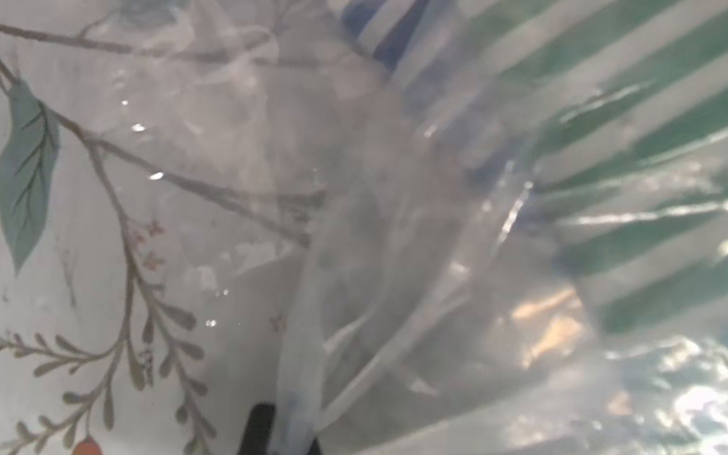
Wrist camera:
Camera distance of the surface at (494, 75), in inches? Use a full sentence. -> From the lens, the surface at (494, 75) is about 3.4 inches away.
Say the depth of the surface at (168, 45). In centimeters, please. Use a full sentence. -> The estimated depth of the surface at (168, 45) from the camera is 10.6 centimeters.
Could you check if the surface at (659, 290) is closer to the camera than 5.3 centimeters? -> No.
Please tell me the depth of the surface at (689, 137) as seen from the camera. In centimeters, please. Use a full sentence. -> Seen from the camera, the surface at (689, 137) lies at a depth of 8.2 centimeters.
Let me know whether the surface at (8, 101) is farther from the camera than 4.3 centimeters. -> Yes.
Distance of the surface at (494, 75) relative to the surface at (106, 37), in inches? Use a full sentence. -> Measured in 3D, the distance from the surface at (106, 37) to the surface at (494, 75) is 3.3 inches.
